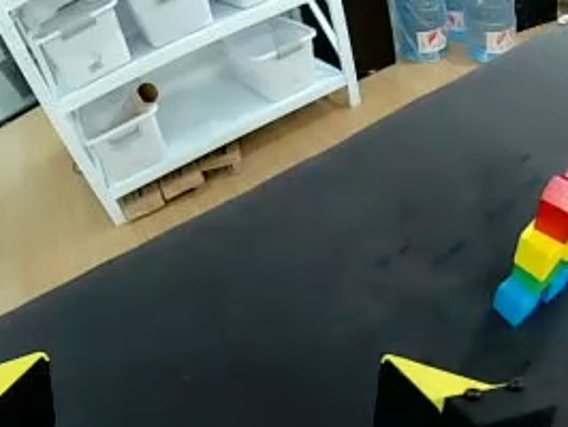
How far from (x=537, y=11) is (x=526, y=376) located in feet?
7.067

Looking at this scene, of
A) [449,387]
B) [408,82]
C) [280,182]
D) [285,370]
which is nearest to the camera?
[449,387]

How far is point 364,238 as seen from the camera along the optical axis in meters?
0.442

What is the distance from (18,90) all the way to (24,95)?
5.4cm

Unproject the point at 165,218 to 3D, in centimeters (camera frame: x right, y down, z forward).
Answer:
(-42.5, 2.0, 158.0)

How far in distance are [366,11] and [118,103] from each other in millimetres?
1105

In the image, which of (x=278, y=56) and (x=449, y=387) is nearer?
(x=449, y=387)

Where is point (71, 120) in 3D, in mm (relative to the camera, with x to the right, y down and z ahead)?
(-696, -309, 1346)

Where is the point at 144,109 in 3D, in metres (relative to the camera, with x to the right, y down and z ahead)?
(-0.469, -0.353, 1.443)

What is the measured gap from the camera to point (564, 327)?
1.052 feet

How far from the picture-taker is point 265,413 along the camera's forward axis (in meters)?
0.332

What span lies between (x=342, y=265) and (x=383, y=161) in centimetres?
15.6

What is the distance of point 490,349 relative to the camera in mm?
329

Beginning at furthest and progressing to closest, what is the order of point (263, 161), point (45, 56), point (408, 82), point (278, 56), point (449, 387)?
point (408, 82) → point (263, 161) → point (278, 56) → point (45, 56) → point (449, 387)

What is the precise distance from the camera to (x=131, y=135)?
4.805 feet

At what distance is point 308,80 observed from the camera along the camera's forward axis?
171.6cm

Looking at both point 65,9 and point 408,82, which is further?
point 408,82

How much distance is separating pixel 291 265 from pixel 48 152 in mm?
2148

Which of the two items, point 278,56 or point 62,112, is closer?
point 62,112

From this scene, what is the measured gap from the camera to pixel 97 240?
157.4cm

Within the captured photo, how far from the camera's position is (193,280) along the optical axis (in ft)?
1.462

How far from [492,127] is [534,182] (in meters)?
0.109

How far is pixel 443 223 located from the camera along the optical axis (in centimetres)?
43.2
